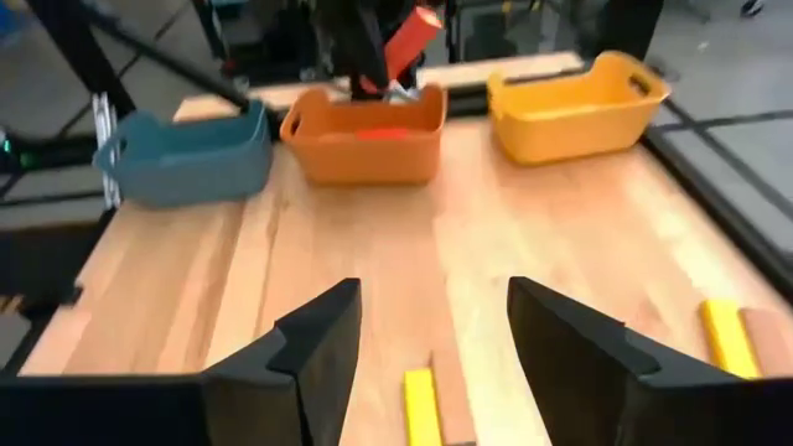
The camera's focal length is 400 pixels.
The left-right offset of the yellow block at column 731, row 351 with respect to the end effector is 258 millimetres to the right.
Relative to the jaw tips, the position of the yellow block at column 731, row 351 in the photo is lower.
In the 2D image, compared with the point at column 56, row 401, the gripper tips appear higher.
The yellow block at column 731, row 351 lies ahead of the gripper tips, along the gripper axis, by 170 millimetres.
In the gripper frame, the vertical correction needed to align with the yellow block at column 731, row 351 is 152 millimetres down.
